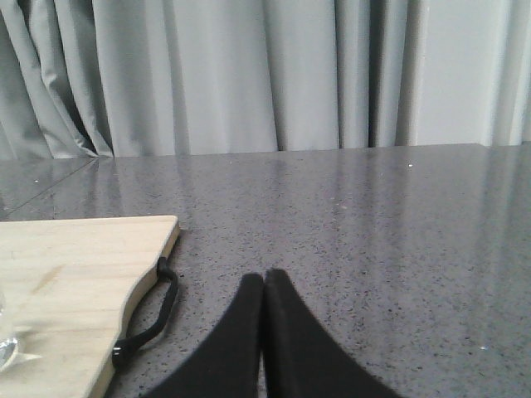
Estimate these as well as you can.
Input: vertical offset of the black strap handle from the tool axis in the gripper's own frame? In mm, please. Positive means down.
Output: +97
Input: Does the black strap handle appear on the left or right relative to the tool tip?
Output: left
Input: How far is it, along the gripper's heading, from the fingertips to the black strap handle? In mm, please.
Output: 92
